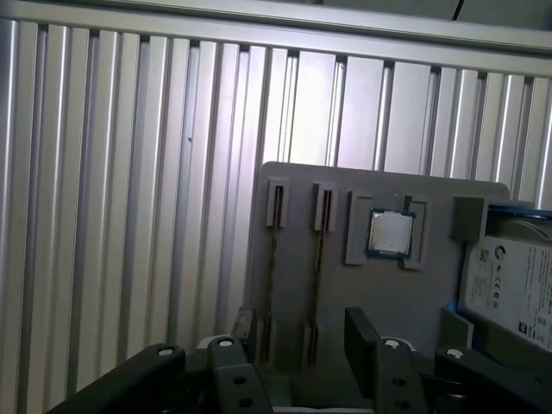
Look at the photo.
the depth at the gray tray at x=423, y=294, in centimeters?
The depth is 27.9 cm.
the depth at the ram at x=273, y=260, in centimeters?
The depth is 27.3 cm.
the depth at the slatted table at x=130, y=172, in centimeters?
The depth is 27.8 cm.
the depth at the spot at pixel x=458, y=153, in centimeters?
The depth is 28.2 cm.
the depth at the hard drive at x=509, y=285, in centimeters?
The depth is 22.3 cm.
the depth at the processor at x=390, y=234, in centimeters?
The depth is 26.4 cm.
